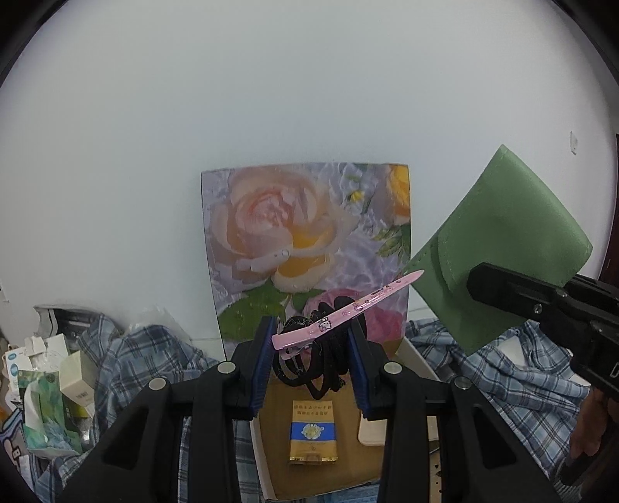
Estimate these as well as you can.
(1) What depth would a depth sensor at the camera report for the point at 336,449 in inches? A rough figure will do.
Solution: Close to 8 inches.
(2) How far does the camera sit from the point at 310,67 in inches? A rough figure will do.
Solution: Depth: 10 inches.
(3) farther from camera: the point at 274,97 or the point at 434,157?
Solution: Looks like the point at 434,157.
